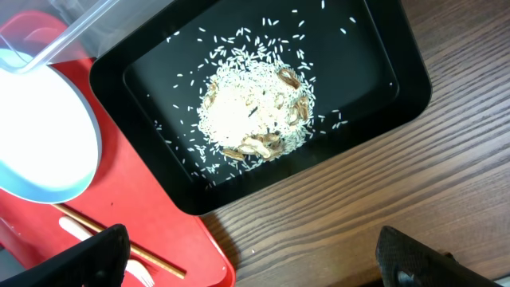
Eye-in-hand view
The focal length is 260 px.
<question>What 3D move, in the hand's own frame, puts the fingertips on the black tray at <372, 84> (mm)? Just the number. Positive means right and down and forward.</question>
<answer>+117, -19, +183</answer>
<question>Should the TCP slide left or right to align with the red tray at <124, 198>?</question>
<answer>left</answer>
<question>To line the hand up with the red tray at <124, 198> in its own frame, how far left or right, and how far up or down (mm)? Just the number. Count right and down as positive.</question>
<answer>-167, +134</answer>
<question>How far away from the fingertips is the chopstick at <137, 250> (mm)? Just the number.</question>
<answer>329</answer>
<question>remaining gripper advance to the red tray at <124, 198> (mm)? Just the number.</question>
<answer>201</answer>
